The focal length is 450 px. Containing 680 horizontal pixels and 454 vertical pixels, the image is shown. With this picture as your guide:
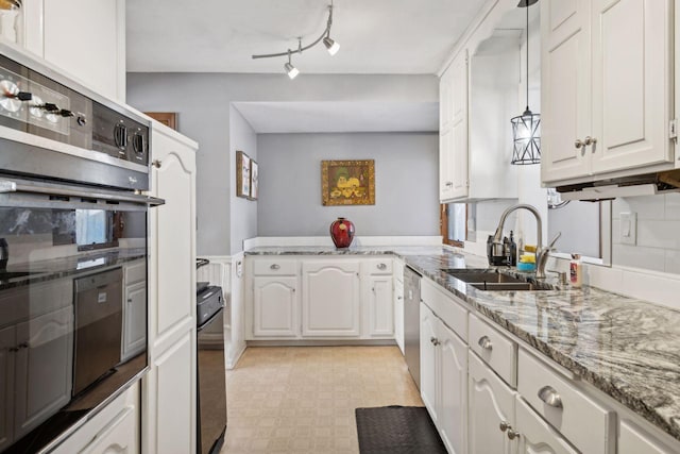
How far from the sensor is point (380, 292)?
4.02 meters

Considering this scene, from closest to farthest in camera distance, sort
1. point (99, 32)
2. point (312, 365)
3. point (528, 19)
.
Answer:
point (99, 32) → point (528, 19) → point (312, 365)

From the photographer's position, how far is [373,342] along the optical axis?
4.09 metres

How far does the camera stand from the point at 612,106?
1.37m

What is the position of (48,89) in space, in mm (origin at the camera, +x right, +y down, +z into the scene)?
(-509, -239, 777)

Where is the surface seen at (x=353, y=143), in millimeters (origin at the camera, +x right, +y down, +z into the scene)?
(141, -890, 4723)

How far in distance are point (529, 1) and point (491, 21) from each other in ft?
0.88

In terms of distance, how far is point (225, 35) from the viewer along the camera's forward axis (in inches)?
116

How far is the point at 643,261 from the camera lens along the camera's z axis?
160cm

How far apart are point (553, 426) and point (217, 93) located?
11.1 ft

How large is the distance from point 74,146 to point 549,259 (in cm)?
218

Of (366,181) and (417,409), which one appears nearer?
(417,409)

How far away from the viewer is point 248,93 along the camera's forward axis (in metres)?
3.68

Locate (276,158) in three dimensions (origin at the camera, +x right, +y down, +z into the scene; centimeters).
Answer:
(-67, -72, 471)

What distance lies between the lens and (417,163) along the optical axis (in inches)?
186

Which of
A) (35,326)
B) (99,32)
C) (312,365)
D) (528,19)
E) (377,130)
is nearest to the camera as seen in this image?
(35,326)

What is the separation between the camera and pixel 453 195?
130 inches

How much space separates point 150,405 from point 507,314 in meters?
1.15

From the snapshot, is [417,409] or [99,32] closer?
[99,32]

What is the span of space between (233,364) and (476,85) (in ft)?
8.96

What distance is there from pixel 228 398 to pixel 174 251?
173cm

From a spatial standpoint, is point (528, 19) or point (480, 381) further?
point (528, 19)

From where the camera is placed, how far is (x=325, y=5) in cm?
254
